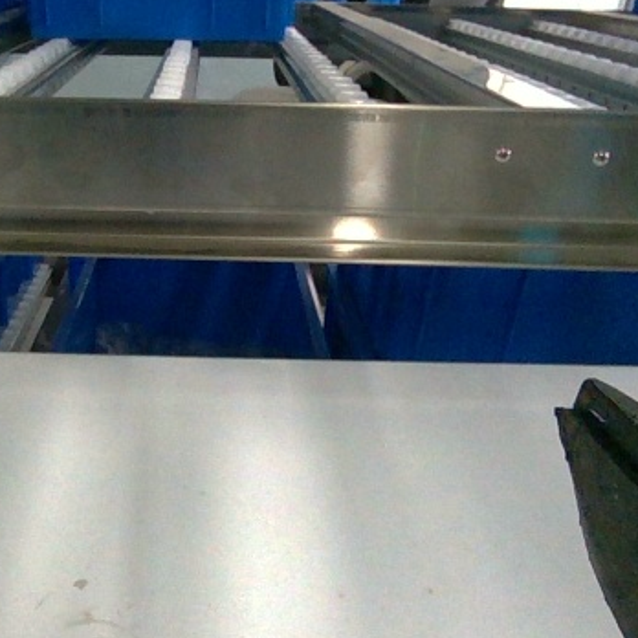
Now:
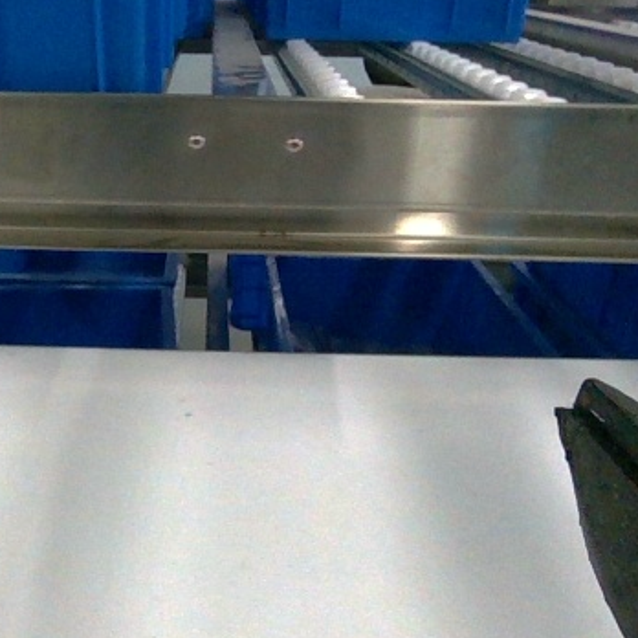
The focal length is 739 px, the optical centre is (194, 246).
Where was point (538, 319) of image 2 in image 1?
[327, 321]
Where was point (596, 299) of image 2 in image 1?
[365, 300]
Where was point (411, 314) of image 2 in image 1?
[238, 315]
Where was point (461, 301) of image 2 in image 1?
[280, 302]
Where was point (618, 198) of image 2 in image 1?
[138, 192]
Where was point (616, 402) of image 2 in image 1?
on the gripper
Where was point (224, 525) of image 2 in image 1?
out of view
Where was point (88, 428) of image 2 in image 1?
out of view
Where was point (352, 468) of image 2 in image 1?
out of view
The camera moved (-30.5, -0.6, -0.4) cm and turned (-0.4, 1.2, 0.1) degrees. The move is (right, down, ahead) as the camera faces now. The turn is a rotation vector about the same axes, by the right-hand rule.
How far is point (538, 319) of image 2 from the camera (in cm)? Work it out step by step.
Same point in image 1: (327, 321)
Lens distortion: small
With the camera's turn undone = (327, 321) rotated by (0.4, -1.2, -0.1) degrees = (311, 315)
Shift in x = 311 − 538 = -227 px
Pixels from centre = 311 − 194 = 117 px
Depth = (focal length × move right − pixels from centre × move ahead) / shift = (739 × (-30.5) − 117 × (-0.4)) / (-227) = (-22539.5 − (-46.8)) / (-227) = -22492.7 / (-227) = 99.1 cm
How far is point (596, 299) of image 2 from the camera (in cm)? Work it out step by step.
Same point in image 1: (365, 300)
Lens distortion: small
With the camera's turn undone = (365, 300) rotated by (0.4, -1.2, -0.1) degrees = (349, 294)
Shift in x = 349 − 596 = -247 px
Pixels from centre = 349 − 194 = 155 px
Depth = (focal length × move right − pixels from centre × move ahead) / shift = (739 × (-30.5) − 155 × (-0.4)) / (-247) = (-22539.5 − (-62)) / (-247) = -22477.5 / (-247) = 91.0 cm
